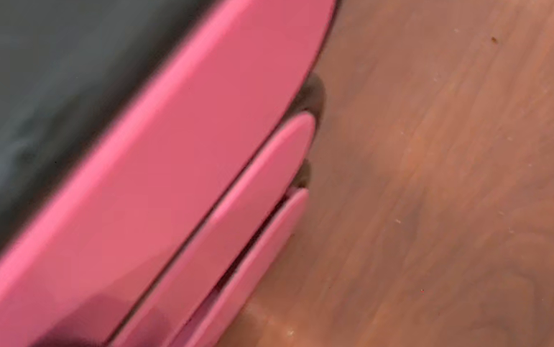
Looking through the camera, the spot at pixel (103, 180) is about 0.062 m away.
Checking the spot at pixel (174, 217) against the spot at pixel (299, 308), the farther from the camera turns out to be the spot at pixel (299, 308).
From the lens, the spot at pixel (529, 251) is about 0.234 m away.
